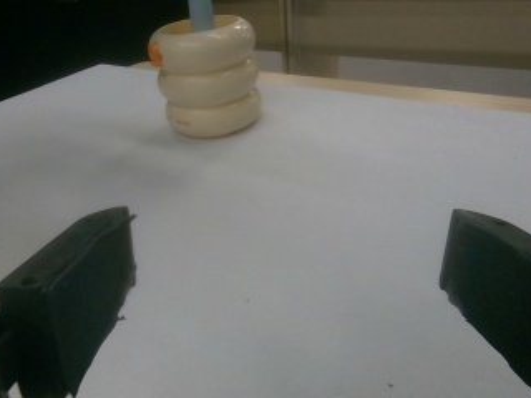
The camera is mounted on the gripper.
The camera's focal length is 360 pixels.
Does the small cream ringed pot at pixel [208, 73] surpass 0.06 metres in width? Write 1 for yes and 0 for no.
1
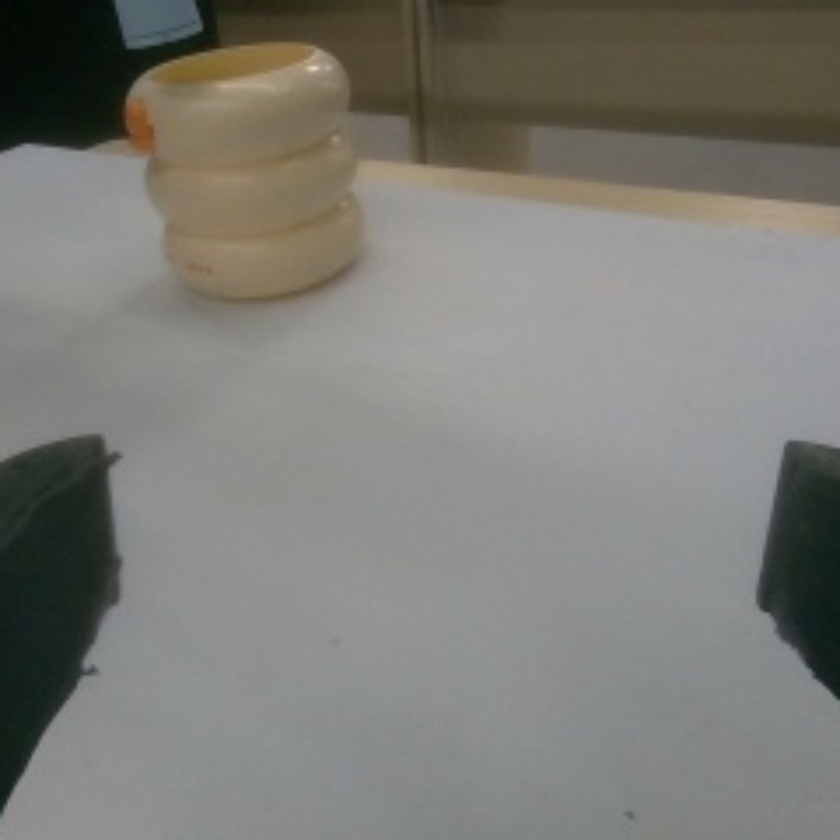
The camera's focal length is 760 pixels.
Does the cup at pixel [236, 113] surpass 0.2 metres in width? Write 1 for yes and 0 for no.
0
